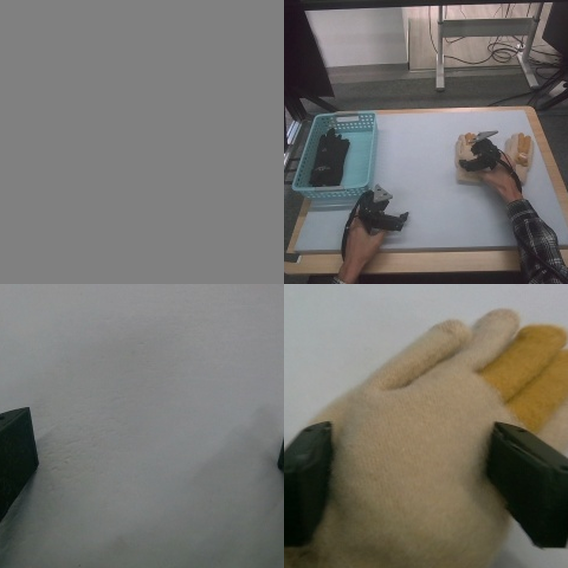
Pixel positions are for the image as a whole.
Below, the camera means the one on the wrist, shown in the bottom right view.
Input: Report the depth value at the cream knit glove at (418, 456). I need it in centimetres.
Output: 9 centimetres
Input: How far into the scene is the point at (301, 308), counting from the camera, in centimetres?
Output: 14 centimetres
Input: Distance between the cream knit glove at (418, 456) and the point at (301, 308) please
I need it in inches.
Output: 5 inches
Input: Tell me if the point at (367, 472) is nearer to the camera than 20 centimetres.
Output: yep
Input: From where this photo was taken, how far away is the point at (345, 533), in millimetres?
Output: 80 millimetres
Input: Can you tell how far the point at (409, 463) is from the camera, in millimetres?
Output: 88 millimetres
